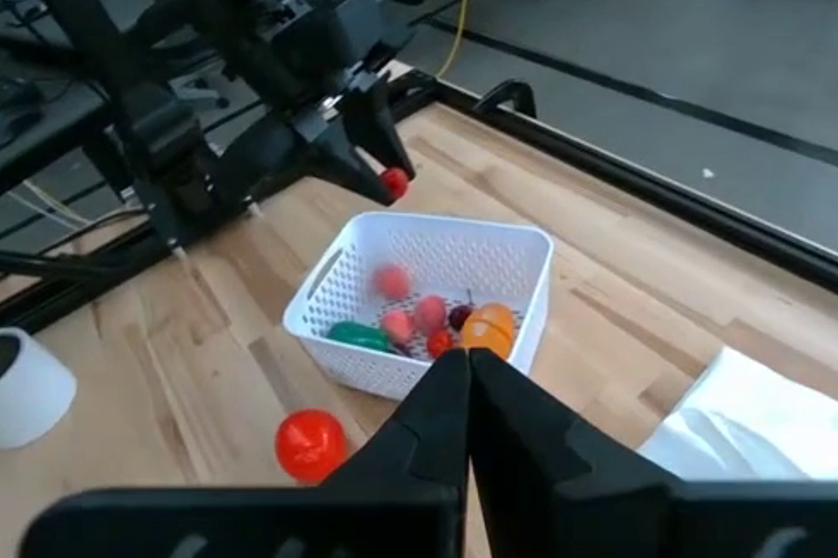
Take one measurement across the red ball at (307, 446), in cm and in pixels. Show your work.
Actual span ≈ 5.1 cm
Opposite edges: (285, 469), (335, 419)
Span in pixels = √((335 - 285)² + (469 - 419)²) = 71 px
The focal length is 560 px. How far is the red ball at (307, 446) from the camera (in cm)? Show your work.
Depth = focal length × actual span / span in pixels = 560 × 5.1 / 71 = 40.2 cm
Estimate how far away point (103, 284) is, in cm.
67.2
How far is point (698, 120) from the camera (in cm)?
214.3
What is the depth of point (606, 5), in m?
3.05
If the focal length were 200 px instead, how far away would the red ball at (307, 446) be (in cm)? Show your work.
Depth = focal length × actual span / span in pixels = 200 × 5.1 / 71 = 14.4 cm
